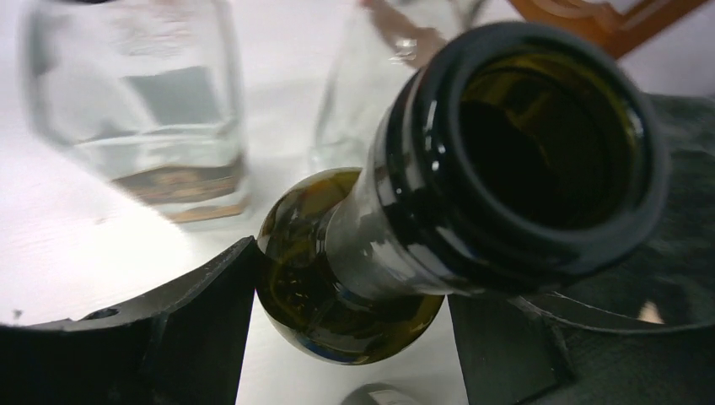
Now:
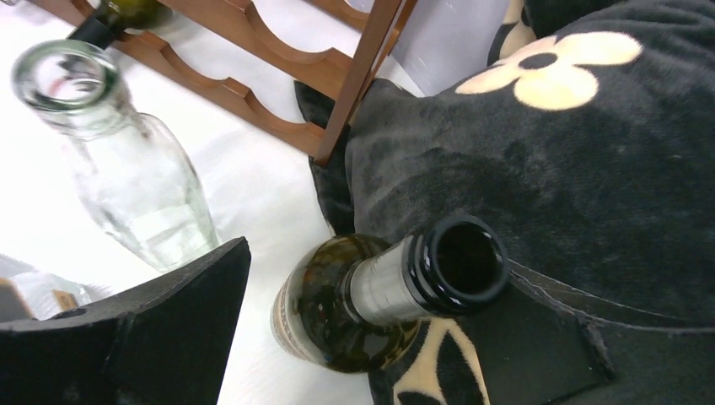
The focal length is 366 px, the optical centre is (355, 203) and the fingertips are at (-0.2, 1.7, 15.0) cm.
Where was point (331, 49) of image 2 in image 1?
[607, 3]
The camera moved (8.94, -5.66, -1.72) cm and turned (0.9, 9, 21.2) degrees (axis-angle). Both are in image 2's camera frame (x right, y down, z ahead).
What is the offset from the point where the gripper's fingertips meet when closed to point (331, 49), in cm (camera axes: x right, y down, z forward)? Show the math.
Same point in image 1: (607, 3)
Lens distortion: small
Corrected for the turn = (607, 3) rotated by (-0.9, -9, -21.2) degrees = (451, -37)
Parallax in x = 451 - 331 = 120 px
Pixels from centre = 451 - 355 = 96 px
Depth = (focal length * move right - pixels from centre * move ahead) / parallax = (366 * 8.94 - 96 * (-1.72)) / 120 = (3272.04 - (-165.12)) / 120 = 3437.16 / 120 = 28.6 cm
Right of the camera = (x - centre x) * depth / focal length = (331 - 355) * 28.6 / 366 = -1.9 cm
Down from the camera = (y - centre y) * depth / focal length = (49 - 203) * 28.6 / 366 = -12.0 cm
Offset = (right, down, depth) - fingertips = (-1.9, -12.0, 28.6) - (-0.2, 1.7, 15.0) = (-1.7, -13.7, 13.6) cm
If I closed now, would that point be between the fingertips? no
